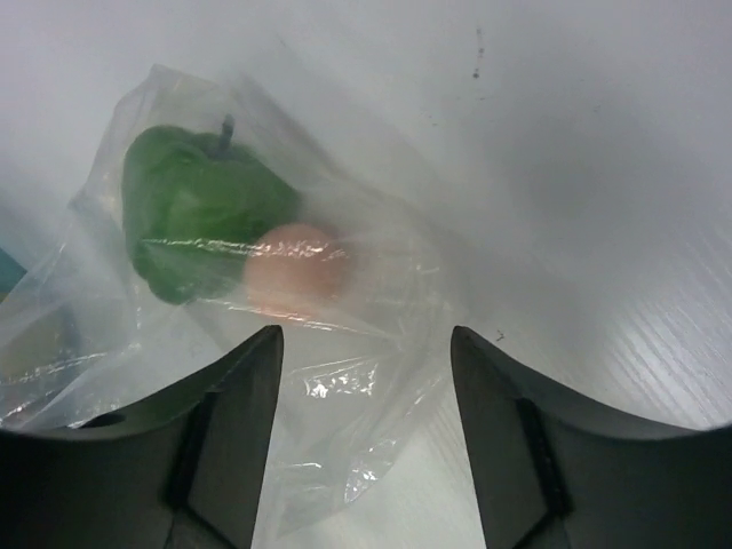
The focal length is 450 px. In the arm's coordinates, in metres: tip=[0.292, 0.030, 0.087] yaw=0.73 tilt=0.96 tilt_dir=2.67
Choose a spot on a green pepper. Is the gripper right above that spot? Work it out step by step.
Green pepper: pixel (201, 199)
Going straight down, the gripper lands at: (440, 318)
Offset right in the image ≈ -0.091 m
Offset up in the image ≈ 0.056 m
Image right, in the arm's axes = (cos(yaw), sin(yaw)) = (cos(0.73), sin(0.73)) = (0.745, 0.667)
Image up, in the arm's axes = (-sin(yaw), cos(yaw)) = (-0.667, 0.745)
Move = offset right × image right + offset up × image up = -0.091 × (0.745, 0.667) + 0.056 × (-0.667, 0.745) = (-0.105, -0.019) m
New position = tip + move = (0.292, 0.030) + (-0.105, -0.019) = (0.187, 0.011) m
Length of the move = √((-0.105)² + (-0.019)²) = 0.107 m
Lined up (within 0.02 m)? 0.107 ≥ 0.02, so no
